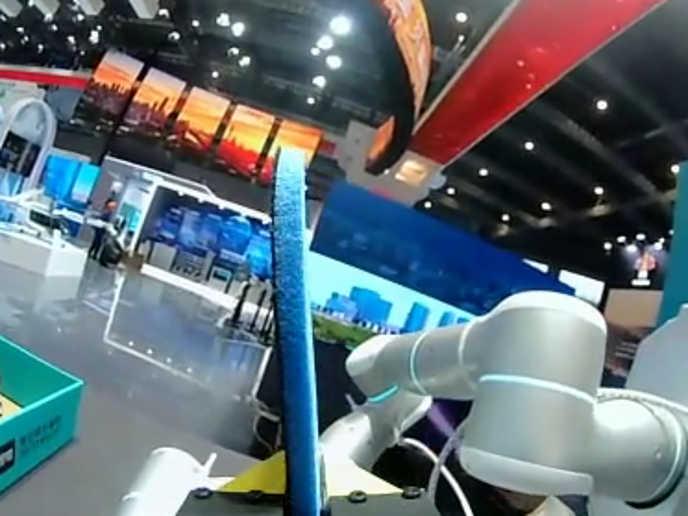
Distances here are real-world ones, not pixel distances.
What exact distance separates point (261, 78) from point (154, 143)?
2449 mm

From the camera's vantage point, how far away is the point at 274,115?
737.6 cm

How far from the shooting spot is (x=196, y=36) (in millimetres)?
5977

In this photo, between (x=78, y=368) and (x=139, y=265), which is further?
(x=139, y=265)

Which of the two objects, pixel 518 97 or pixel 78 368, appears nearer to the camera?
pixel 78 368

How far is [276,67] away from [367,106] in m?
1.783

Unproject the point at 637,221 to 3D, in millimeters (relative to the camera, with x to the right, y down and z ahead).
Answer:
(6057, -998, 6446)

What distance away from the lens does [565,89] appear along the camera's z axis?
15.965 ft

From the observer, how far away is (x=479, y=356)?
1.184 feet

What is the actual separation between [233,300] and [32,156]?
4.447 m

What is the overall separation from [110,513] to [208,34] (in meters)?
7.308

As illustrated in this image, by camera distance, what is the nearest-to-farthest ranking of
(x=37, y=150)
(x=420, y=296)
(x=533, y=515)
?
(x=533, y=515)
(x=420, y=296)
(x=37, y=150)

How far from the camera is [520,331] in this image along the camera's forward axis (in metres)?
0.312

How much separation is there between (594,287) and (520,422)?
28.608 feet

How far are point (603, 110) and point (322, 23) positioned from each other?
14.363 feet

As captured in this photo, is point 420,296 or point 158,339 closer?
point 420,296

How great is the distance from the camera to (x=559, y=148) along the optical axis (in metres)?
6.077

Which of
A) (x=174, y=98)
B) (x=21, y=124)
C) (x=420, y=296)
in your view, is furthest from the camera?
(x=174, y=98)

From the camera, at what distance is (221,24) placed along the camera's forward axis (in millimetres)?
5562

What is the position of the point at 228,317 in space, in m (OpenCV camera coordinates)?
(-1.942, 0.969, 6.336)

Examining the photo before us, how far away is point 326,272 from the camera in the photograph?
2.301 meters

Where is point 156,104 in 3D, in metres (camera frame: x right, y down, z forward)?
(-3.735, -3.259, 6.934)

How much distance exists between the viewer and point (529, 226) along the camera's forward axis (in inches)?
304.17
